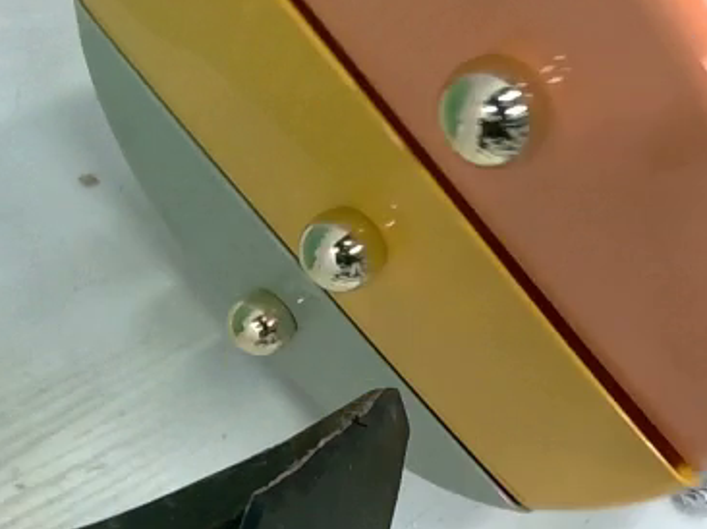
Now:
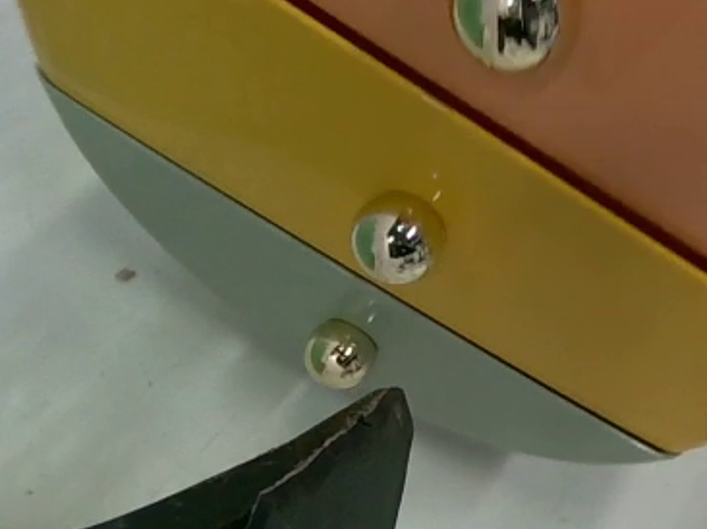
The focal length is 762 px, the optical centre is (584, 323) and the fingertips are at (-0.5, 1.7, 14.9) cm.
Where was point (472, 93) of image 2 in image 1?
[440, 157]
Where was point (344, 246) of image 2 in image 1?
[294, 237]
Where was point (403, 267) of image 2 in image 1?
[338, 277]
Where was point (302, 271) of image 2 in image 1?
[250, 239]
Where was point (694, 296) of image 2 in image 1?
[573, 384]
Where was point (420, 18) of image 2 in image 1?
[413, 88]
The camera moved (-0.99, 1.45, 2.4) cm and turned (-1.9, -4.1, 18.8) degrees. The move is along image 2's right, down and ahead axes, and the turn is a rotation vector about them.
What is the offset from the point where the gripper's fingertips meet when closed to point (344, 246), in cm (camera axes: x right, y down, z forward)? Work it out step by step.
Match in image 1: (294, 237)
Lens distortion: small
Without the rotation = (294, 237) rotated by (1.9, 4.1, -18.8) degrees = (338, 301)
Parallax in y = 301 − 246 = 55 px
Pixels from centre = 301 − 323 = -22 px
Depth = (focal length × move down − pixels from centre × move ahead) ÷ parallax = (762 × 1.45 − (-22) × 2.4) ÷ 55 = (1104.9 − (-52.8)) ÷ 55 = 1157.7 ÷ 55 = 21.0 cm
Right of the camera = (x − centre x) × depth ÷ focal length = (344 − 584) × 21.0 ÷ 762 = -6.6 cm
Down from the camera = (y − centre y) × depth ÷ focal length = (246 − 323) × 21.0 ÷ 762 = -2.1 cm
Offset = (right, down, depth) − fingertips = (-6.6, -2.1, 21.0) − (-0.5, 1.7, 14.9) = (-6.1, -3.8, 6.1) cm
Would the fingertips close on that exact spot? no
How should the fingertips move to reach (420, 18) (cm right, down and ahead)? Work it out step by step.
Match in image 1: (413, 88)
Lens distortion: small
Without the rotation = (413, 88) rotated by (1.9, 4.1, -18.8) degrees = (397, 123)
Parallax in y = 123 − 18 = 105 px
Pixels from centre = 123 − 323 = -200 px
Depth = (focal length × move down − pixels from centre × move ahead) ÷ parallax = (762 × 1.45 − (-200) × 2.4) ÷ 105 = (1104.9 − (-480)) ÷ 105 = 1584.9 ÷ 105 = 15.1 cm
Right of the camera = (x − centre x) × depth ÷ focal length = (420 − 584) × 15.1 ÷ 762 = -3.2 cm
Down from the camera = (y − centre y) × depth ÷ focal length = (18 − 323) × 15.1 ÷ 762 = -6.0 cm
Offset = (right, down, depth) − fingertips = (-3.2, -6.0, 15.1) − (-0.5, 1.7, 14.9) = (-2.7, -7.7, 0.2) cm
Would the fingertips close on that exact spot? no
